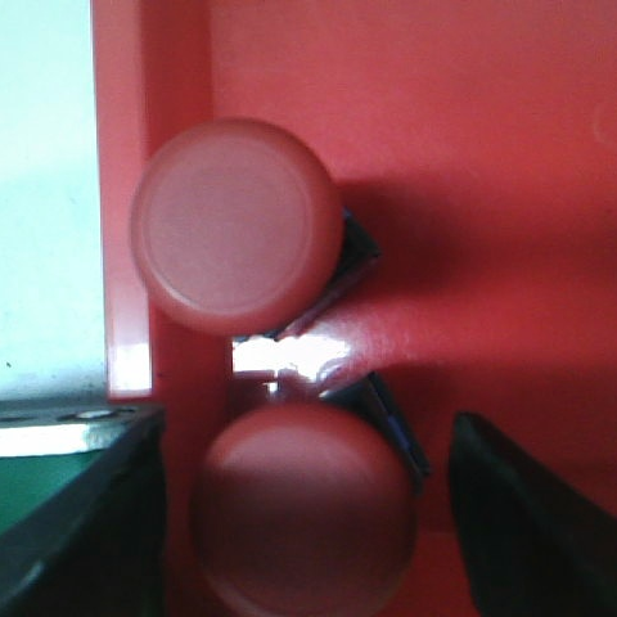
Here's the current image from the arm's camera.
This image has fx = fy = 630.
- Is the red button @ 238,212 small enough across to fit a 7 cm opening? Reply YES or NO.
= YES
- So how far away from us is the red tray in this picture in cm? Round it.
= 18
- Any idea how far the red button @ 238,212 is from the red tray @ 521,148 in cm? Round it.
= 10
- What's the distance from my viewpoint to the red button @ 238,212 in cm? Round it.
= 11
